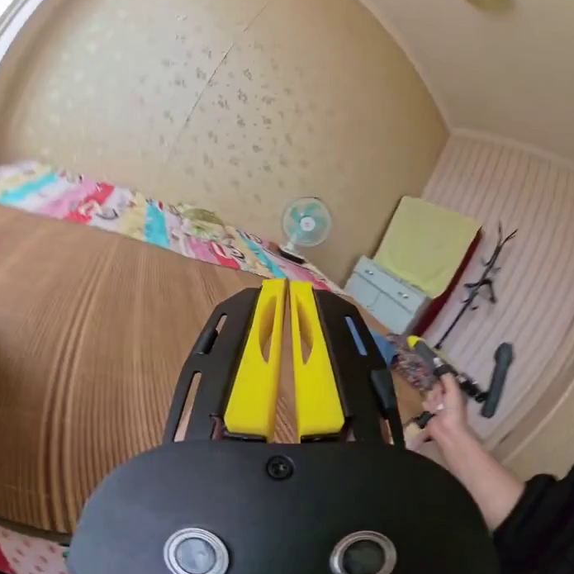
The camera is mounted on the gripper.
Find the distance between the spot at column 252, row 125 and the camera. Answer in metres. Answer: 1.321 m
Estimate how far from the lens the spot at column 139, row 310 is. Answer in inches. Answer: 16.5 in
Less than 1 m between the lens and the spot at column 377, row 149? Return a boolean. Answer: false
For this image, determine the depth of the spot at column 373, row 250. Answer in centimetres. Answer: 258.1 cm
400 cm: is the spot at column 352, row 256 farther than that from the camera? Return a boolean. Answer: false
